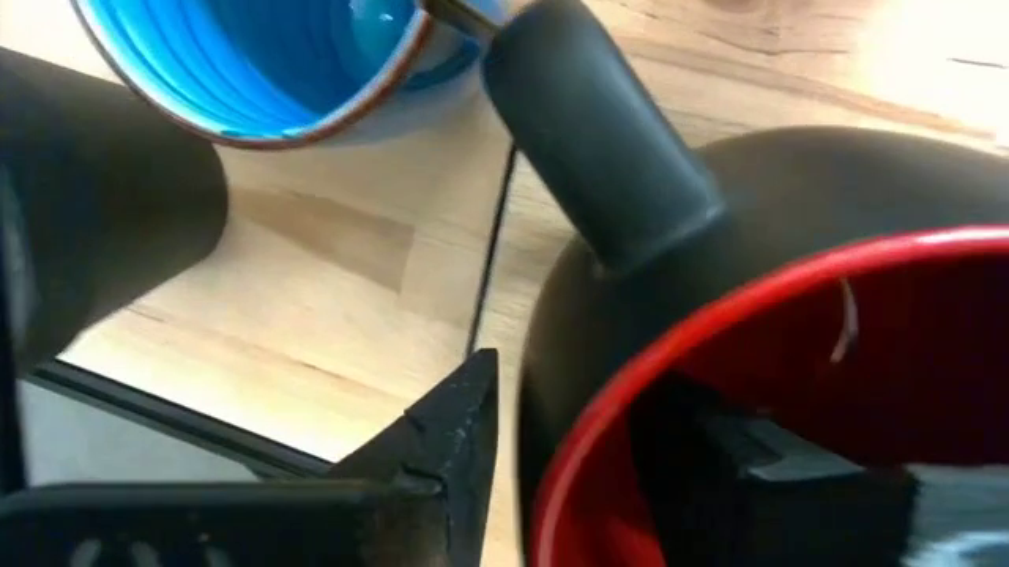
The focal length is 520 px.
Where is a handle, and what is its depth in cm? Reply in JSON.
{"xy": [625, 175], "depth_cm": 7.2}
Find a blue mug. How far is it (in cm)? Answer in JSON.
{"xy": [257, 70], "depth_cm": 14.3}
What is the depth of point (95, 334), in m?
0.27
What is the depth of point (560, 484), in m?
0.07
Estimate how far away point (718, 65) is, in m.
0.18
